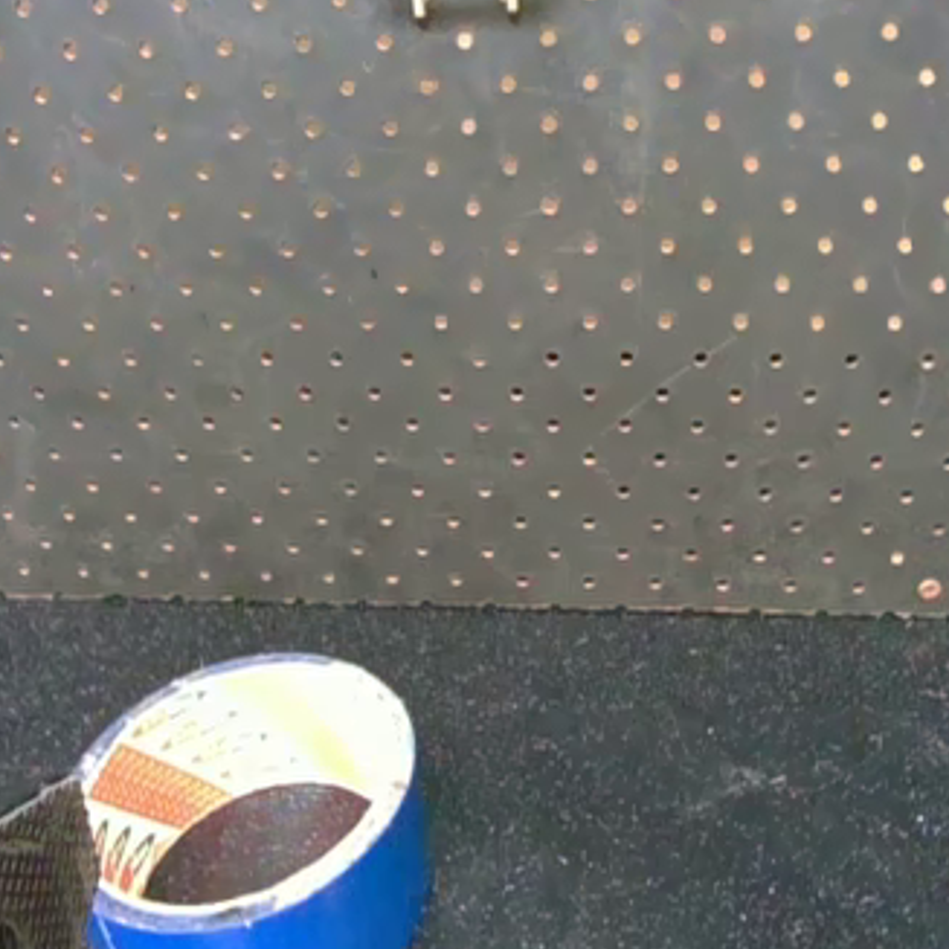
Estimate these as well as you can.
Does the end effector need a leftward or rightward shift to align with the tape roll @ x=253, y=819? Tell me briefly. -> Left, no doubt.
